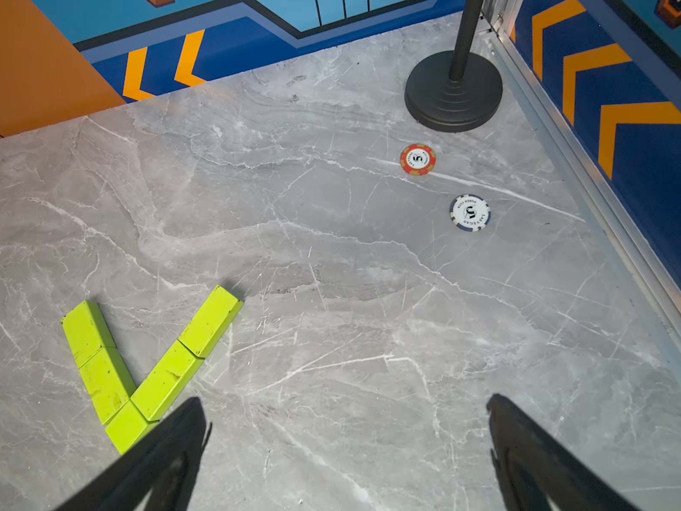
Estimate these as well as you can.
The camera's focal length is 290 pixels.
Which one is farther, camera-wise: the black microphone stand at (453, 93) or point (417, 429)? The farther one is the black microphone stand at (453, 93).
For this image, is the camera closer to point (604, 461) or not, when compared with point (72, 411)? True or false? True.
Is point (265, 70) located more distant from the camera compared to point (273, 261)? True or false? True.
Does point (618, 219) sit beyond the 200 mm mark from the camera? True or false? True.
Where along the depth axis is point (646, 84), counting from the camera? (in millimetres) Depth: 270 mm.
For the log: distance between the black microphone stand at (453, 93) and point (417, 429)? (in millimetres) About 339 mm.
